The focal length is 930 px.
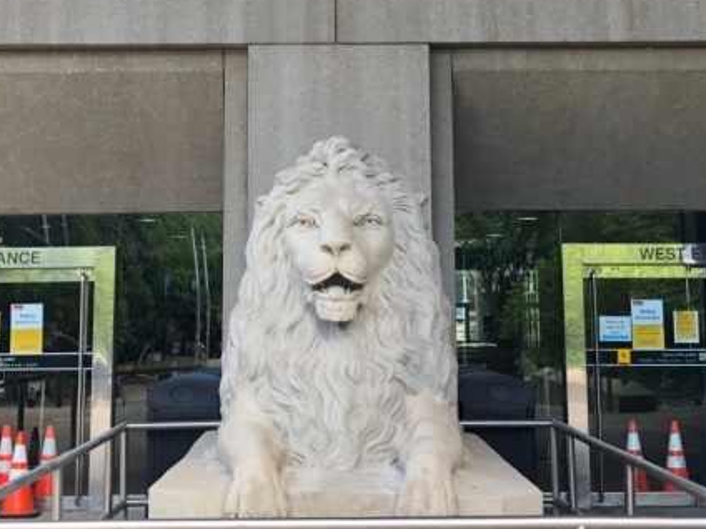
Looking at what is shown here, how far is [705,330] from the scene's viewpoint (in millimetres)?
8651

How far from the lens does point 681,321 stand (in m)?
8.68

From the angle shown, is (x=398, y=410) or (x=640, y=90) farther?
(x=640, y=90)

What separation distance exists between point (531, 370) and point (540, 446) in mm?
725

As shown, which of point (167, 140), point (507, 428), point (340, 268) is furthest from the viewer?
point (167, 140)

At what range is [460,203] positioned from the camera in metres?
7.74

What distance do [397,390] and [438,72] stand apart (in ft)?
9.59

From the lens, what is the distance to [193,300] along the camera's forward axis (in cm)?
885

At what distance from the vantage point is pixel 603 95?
6.97 meters

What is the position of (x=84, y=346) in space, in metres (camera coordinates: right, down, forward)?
(-2.45, 0.75, 8.44)

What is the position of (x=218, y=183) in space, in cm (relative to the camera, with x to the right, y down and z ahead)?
(-107, -65, 743)

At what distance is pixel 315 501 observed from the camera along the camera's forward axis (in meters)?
4.13

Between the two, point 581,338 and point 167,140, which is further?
point 581,338

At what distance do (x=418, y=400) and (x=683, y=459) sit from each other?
4.83m

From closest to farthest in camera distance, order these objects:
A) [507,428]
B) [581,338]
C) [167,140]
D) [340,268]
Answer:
1. [340,268]
2. [507,428]
3. [167,140]
4. [581,338]

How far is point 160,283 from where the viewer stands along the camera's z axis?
8.80 metres

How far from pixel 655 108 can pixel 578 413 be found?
9.57 ft

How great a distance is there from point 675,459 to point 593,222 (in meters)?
2.28

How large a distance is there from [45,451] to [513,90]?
5112mm

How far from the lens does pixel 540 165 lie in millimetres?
7519

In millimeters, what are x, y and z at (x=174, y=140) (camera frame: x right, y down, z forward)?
(-1384, -960, 7184)

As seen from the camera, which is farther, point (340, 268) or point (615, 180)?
point (615, 180)

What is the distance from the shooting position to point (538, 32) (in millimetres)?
6570
